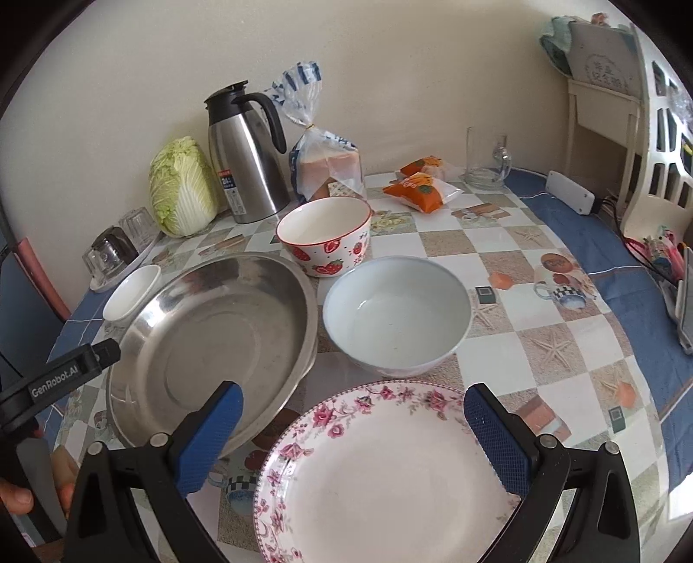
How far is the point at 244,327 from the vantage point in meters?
0.246

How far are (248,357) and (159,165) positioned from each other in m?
0.441

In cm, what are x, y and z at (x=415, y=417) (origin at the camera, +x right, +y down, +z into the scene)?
(4.7, 8.2, 18.0)

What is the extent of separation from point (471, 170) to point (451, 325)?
1.379 feet

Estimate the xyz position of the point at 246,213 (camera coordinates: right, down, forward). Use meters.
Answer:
(-0.202, -0.178, 0.465)

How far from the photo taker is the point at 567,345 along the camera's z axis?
0.641ft

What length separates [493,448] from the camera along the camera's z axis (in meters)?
0.075

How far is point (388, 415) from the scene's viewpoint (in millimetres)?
185

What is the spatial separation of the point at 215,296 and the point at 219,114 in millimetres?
340

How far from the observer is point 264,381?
0.661ft

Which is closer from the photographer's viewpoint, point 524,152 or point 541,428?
point 541,428

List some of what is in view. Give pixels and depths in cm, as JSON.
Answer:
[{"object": "floral plate", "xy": [385, 481], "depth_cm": 15.4}, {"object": "pale bowl", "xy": [396, 312], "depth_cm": 24.3}]

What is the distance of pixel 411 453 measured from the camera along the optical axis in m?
0.165

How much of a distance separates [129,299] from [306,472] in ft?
1.244

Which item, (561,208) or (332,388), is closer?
(332,388)

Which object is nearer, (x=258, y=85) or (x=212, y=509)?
(x=212, y=509)

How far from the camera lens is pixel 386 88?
41.0 centimetres

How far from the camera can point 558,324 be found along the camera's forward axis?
0.214m
